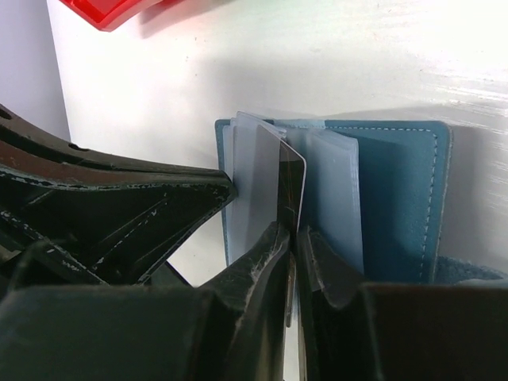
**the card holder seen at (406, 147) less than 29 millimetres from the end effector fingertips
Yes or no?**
no

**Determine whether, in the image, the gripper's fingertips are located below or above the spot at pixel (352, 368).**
above

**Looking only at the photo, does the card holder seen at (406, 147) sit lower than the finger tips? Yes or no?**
no

